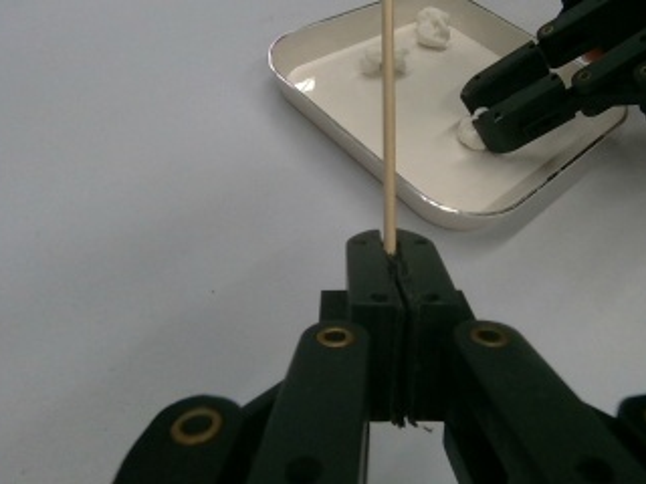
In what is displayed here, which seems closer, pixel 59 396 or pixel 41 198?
pixel 59 396

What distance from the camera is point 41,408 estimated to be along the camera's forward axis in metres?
0.14

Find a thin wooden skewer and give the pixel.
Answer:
(390, 124)

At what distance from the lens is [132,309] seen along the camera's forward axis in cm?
15.7

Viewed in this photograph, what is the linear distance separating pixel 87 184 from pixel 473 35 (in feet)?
0.78

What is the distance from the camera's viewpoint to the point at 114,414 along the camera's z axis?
13.6 cm

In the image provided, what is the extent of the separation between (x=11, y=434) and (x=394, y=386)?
0.395 ft

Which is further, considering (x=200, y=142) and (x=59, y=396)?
(x=200, y=142)

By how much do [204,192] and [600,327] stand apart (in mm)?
169

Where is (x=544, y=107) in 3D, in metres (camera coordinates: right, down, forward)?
(0.097, -0.059, 0.188)

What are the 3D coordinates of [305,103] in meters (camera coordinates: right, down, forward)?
(-0.008, -0.065, 0.205)

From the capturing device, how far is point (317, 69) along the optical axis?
244 millimetres

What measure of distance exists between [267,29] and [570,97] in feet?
0.58

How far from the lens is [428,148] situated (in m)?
0.21

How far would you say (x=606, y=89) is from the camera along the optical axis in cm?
17.4

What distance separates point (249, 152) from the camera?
20.6 cm

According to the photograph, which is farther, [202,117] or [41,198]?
[202,117]

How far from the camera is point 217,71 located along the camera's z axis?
24.1 centimetres

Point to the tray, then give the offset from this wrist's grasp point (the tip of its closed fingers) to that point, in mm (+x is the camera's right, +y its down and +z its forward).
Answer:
(437,206), offset (30, -21, 57)
